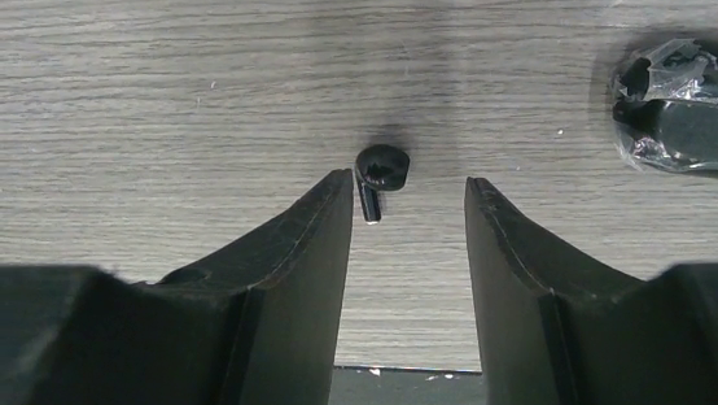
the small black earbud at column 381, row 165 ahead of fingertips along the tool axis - 1.6 cm.
